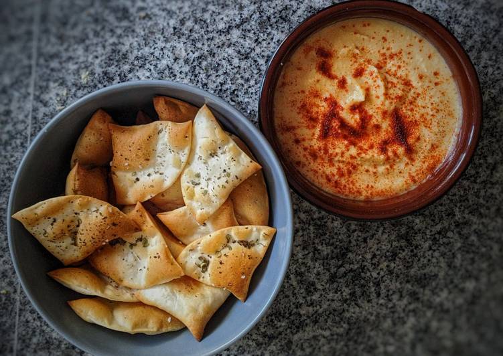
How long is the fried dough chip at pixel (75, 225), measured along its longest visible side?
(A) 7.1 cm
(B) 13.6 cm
A
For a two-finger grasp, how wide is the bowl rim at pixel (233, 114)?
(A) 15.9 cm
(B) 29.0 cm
A
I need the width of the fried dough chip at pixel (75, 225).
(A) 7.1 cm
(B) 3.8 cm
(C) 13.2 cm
B
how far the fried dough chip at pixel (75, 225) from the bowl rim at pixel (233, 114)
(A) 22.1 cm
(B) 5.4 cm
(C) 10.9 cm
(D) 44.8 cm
C
